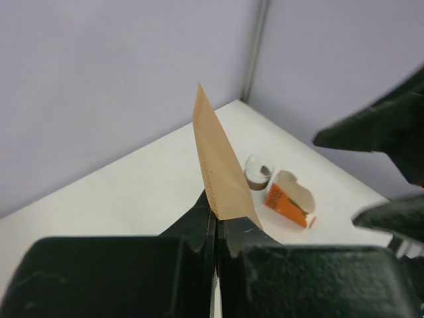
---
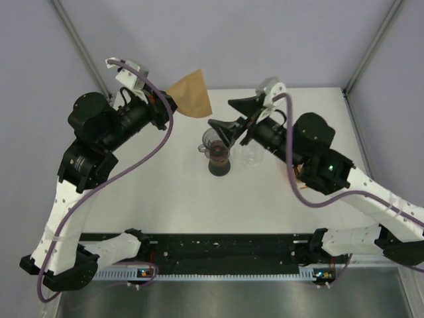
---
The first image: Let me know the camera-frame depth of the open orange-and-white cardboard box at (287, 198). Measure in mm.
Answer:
Roughly 644 mm from the viewpoint.
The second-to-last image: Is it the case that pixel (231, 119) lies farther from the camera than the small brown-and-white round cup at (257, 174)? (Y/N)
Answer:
Y
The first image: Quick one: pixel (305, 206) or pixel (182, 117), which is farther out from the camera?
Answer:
Pixel (182, 117) is the more distant one.
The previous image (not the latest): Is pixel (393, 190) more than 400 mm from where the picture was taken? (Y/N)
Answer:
Y
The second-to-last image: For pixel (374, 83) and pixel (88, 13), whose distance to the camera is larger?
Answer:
I'd go with pixel (374, 83).
